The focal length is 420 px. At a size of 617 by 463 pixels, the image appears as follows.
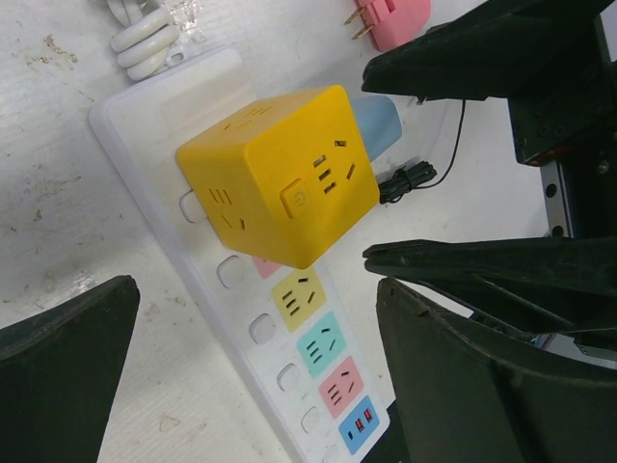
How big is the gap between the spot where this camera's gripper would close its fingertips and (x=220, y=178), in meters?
0.051

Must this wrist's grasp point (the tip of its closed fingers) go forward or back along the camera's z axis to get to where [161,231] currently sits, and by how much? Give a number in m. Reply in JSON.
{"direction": "forward", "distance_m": 0.049}

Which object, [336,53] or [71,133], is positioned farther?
[336,53]

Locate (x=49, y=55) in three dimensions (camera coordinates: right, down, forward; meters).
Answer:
(-0.117, -0.080, 0.178)

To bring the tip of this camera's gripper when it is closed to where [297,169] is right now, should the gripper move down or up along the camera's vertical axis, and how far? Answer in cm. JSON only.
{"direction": "up", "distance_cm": 4.3}

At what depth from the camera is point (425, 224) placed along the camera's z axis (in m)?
0.383

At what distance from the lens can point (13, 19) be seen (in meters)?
0.167

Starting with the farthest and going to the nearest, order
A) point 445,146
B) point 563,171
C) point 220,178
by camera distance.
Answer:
point 445,146
point 563,171
point 220,178

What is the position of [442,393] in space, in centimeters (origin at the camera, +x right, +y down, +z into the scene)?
(2.9, 3.6, 9.4)

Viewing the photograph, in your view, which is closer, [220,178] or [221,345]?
[220,178]

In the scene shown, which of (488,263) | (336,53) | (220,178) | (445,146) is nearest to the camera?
(488,263)

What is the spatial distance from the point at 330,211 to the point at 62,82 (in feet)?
0.449

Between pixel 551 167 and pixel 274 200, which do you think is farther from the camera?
pixel 551 167

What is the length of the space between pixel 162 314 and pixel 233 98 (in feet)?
0.409

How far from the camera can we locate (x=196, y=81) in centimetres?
19.4

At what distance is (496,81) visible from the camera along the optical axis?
205 millimetres

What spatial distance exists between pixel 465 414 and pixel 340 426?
0.237 m

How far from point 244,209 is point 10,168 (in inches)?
4.24

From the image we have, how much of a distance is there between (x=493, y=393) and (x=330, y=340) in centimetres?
21.0

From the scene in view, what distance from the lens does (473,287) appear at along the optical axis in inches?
6.99

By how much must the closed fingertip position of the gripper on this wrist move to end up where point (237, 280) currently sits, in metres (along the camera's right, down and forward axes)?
(-0.020, 0.008, 0.076)

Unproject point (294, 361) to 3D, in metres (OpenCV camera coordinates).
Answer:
(-0.009, 0.081, 0.259)

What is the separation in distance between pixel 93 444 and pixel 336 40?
271mm

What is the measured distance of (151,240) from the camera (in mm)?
220

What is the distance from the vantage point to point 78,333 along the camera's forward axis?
0.099 meters

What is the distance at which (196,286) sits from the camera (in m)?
0.216

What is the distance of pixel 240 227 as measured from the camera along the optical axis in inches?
7.29
